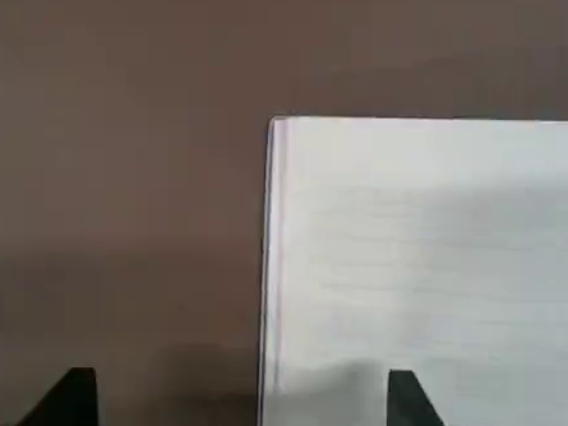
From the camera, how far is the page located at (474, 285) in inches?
approximately 6.7 in

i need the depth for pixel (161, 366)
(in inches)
approximately 6.9 in

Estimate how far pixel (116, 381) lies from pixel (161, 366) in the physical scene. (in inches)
approximately 0.7 in

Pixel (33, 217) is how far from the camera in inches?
approximately 6.9 in

